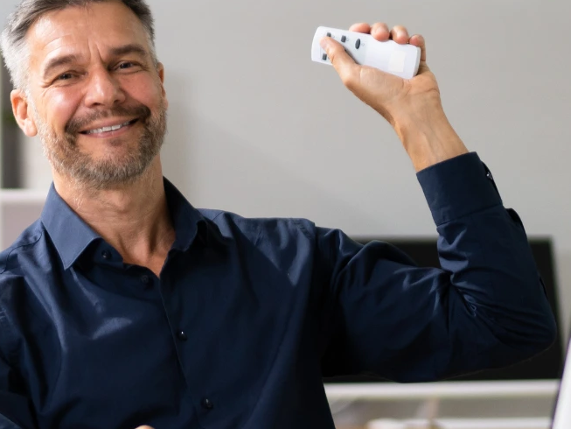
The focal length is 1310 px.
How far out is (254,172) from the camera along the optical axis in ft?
12.2

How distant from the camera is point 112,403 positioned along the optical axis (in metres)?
1.65

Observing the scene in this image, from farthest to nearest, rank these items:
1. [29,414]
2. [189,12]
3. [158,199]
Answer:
1. [189,12]
2. [158,199]
3. [29,414]

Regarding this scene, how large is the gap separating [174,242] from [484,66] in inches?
88.2

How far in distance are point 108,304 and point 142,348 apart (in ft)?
0.25

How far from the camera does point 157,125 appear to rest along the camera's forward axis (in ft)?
6.15

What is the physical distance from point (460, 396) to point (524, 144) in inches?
30.4

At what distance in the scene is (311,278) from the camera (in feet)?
6.01

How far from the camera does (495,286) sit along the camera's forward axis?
1.71m

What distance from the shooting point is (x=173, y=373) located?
66.5 inches

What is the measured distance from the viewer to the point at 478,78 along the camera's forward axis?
3.87 m

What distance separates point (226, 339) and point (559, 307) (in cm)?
216

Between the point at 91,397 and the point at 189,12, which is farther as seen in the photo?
the point at 189,12

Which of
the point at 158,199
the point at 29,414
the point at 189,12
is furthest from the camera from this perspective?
the point at 189,12

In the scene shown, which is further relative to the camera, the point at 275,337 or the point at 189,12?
the point at 189,12

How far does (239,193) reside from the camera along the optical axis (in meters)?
3.70

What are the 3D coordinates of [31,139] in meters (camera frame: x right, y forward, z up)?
(-0.66, 3.36, 0.19)

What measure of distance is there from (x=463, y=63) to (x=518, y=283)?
223 cm

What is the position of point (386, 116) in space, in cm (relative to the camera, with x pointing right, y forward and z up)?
(12, 165, 12)

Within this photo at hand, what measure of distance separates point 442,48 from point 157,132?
2.12 metres

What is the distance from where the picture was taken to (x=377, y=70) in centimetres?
162

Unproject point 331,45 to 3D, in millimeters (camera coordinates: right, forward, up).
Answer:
(56, 1642, 209)

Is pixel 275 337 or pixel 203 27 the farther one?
pixel 203 27
